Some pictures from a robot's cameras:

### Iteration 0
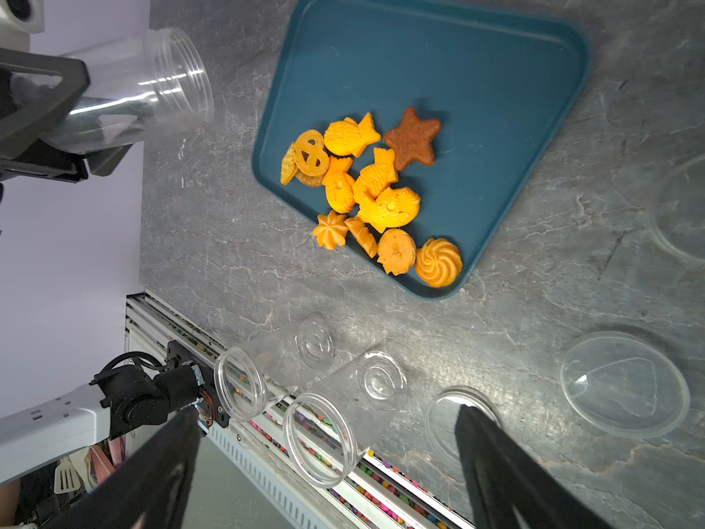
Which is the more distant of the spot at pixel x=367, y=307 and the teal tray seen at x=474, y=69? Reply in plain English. Of the spot at pixel x=367, y=307 and the teal tray seen at x=474, y=69, the more distant from the viewpoint is the spot at pixel x=367, y=307.
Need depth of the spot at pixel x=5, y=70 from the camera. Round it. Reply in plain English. The spot at pixel x=5, y=70 appears at a camera distance of 16 cm.

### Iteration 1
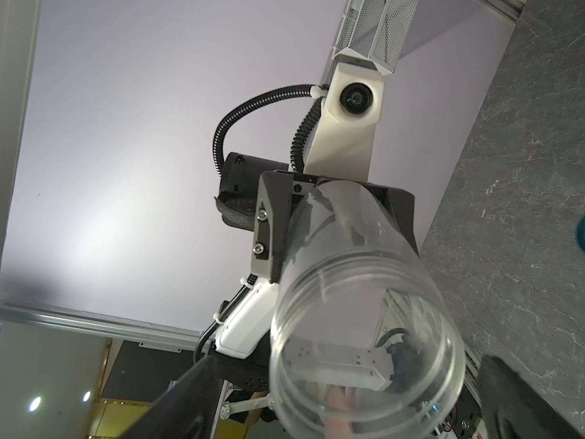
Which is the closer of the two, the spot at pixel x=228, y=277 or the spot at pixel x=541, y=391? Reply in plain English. In the comparison between the spot at pixel x=228, y=277 and the spot at pixel x=541, y=391, the closer to the camera is the spot at pixel x=541, y=391.
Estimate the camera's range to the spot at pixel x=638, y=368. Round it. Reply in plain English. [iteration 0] From the look of it, the spot at pixel x=638, y=368 is 22 cm from the camera.
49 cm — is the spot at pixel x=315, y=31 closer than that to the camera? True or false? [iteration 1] False.
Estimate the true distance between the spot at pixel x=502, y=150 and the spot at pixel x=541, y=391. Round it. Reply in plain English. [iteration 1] Taking depth into account, the spot at pixel x=502, y=150 and the spot at pixel x=541, y=391 are 42 cm apart.
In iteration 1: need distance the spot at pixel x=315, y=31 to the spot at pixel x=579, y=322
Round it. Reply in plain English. Measured in 3D, the distance from the spot at pixel x=315, y=31 to the spot at pixel x=579, y=322 is 68 cm.
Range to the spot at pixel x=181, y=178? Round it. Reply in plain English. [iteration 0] The camera depth at the spot at pixel x=181, y=178 is 51 cm.
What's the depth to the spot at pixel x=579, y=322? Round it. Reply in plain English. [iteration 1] The spot at pixel x=579, y=322 appears at a camera distance of 35 cm.
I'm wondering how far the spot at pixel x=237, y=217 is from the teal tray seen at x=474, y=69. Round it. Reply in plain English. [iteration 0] Measured point to point, the teal tray seen at x=474, y=69 and the spot at pixel x=237, y=217 are 34 cm apart.
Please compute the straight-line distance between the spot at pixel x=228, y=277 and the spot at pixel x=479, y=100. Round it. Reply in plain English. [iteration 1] The spot at pixel x=228, y=277 and the spot at pixel x=479, y=100 sit about 77 cm from each other.
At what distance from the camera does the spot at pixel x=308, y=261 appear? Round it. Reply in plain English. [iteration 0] Along the camera's viewing axis, the spot at pixel x=308, y=261 is 37 cm out.
